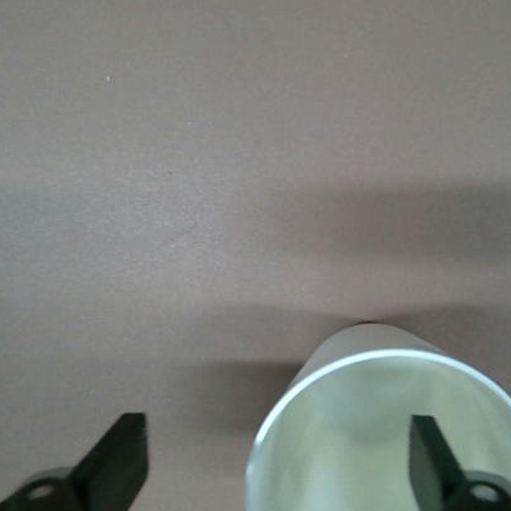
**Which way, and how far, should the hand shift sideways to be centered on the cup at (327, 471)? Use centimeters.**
Compared with the fingertips, the cup at (327, 471) sits off to the side by 1.8 centimeters right.

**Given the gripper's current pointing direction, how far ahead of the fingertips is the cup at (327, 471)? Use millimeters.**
Along where the gripper points, the separation between its tips and the cup at (327, 471) is 18 millimeters.

